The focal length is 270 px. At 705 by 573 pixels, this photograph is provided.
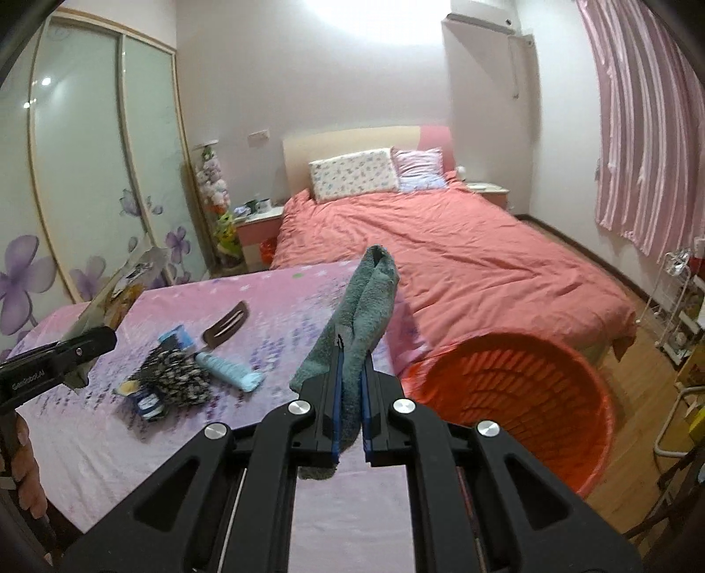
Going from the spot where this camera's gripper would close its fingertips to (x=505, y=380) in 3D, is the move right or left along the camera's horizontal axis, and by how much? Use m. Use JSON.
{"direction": "right", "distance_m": 0.252}

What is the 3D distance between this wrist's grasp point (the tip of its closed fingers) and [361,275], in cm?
5.2

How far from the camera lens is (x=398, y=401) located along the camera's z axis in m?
0.080

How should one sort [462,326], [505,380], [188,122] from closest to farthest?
[505,380] < [462,326] < [188,122]

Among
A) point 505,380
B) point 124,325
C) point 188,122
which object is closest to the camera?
point 505,380

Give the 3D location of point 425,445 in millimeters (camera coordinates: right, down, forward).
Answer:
(19, 41, 61)

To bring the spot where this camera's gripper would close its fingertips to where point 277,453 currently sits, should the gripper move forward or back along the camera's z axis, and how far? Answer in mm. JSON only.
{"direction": "back", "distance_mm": 71}

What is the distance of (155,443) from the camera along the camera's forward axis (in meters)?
0.231

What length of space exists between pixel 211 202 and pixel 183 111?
3.187ft

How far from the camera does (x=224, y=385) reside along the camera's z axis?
1.046 ft

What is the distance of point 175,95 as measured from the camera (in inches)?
62.09

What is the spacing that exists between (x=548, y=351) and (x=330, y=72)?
248.5 cm

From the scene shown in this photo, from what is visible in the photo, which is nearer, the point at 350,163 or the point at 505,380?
the point at 505,380

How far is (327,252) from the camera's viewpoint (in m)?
1.259

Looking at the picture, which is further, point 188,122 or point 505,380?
point 188,122

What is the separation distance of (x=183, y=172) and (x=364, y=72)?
180.5cm

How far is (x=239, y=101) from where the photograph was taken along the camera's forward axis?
5.923ft

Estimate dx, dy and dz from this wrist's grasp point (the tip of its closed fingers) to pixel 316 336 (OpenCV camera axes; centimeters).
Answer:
(-5.2, 3.5, 25.7)

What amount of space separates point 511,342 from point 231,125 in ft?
8.241

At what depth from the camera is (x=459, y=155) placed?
229.4 cm

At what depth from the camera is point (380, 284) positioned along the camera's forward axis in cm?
14.7

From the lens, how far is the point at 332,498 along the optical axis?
0.192 metres

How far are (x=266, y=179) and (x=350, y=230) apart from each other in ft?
4.049

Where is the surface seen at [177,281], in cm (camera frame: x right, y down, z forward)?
(-131.5, -4.5, 175.3)

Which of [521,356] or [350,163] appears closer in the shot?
[521,356]

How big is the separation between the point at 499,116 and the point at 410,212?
1.770 meters

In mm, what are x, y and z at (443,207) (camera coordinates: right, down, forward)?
(619, -536, 1709)
